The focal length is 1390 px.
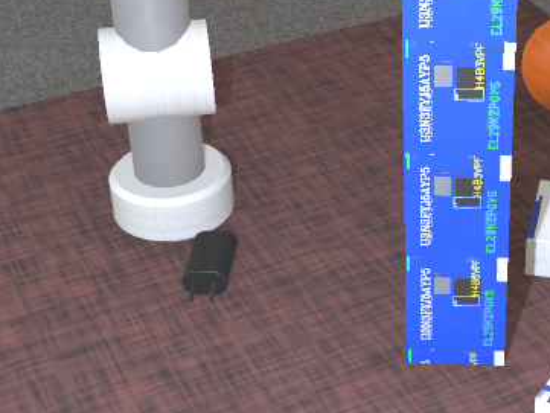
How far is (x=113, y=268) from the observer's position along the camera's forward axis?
3.008 ft

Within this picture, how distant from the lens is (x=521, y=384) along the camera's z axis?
796 millimetres

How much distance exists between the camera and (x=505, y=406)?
0.78 metres

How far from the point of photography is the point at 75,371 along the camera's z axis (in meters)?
0.84

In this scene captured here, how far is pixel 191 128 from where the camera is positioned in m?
0.91

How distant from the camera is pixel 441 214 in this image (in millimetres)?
755

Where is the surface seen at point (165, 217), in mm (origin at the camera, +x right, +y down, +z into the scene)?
(-71, 7, 921)

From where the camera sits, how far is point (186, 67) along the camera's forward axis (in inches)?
34.50

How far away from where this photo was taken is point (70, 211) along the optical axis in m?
0.97

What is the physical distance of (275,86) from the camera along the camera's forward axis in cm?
110.4
